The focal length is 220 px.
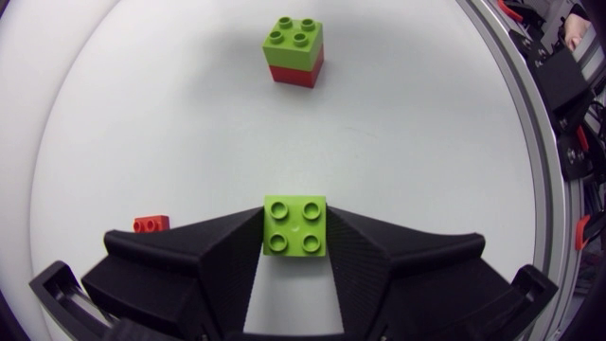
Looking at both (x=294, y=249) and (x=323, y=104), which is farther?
(x=323, y=104)

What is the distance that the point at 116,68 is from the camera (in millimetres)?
214

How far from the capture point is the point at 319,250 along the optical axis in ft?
0.331

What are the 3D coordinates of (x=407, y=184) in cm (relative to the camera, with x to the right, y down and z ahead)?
(7.1, 1.9, 12.0)

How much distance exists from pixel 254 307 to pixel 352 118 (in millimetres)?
138

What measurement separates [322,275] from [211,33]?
0.238 meters

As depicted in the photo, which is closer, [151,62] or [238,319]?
[238,319]

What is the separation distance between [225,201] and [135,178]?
0.094m

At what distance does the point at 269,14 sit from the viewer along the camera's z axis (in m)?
0.188

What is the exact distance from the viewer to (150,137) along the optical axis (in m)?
0.159

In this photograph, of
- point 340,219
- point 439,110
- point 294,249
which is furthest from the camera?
point 439,110

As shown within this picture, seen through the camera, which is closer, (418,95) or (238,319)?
(238,319)

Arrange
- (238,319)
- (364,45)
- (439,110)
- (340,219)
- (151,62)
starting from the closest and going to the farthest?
1. (238,319)
2. (340,219)
3. (439,110)
4. (364,45)
5. (151,62)

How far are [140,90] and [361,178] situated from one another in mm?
230

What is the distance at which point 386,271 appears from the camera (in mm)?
38

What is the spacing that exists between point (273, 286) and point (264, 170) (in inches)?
2.87

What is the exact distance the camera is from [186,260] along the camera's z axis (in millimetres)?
35

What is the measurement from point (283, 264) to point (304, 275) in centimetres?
1.4

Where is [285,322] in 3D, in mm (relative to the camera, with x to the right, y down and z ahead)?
(-5, 103, 102)

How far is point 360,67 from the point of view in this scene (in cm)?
15.1

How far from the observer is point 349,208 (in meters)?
0.121

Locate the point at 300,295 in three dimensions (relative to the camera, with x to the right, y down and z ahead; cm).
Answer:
(0.5, 8.3, 10.8)

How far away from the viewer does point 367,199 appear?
0.121 metres
